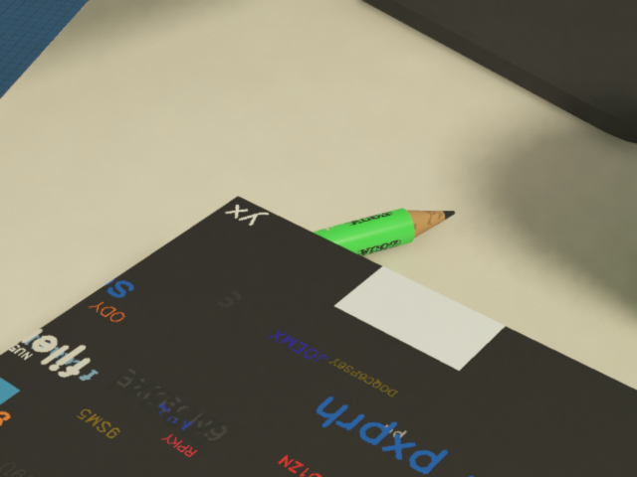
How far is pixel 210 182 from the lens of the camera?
36.9 centimetres

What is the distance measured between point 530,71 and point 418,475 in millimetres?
206

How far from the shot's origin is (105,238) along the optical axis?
13.61 inches

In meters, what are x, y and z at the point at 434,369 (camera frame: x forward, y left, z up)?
(0.256, -0.024, -0.027)

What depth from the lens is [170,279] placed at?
278 millimetres

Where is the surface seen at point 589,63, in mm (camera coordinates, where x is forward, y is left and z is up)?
(409, -88, 57)

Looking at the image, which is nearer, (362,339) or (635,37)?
(362,339)

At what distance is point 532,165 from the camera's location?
37.9cm

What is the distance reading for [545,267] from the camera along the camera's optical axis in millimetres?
339

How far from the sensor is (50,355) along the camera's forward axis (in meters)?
0.258

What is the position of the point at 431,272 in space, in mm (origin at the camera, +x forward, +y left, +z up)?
(336, -30, -9)

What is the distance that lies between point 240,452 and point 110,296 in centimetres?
5.4

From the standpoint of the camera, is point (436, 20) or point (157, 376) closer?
point (157, 376)

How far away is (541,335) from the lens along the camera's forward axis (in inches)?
12.48

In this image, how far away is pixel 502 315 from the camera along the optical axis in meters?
0.323

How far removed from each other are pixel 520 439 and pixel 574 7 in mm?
238

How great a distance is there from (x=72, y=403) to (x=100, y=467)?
0.018 meters

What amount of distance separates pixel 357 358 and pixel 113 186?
13.3cm

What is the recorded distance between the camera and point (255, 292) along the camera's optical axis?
0.902ft

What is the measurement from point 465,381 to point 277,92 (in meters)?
0.179
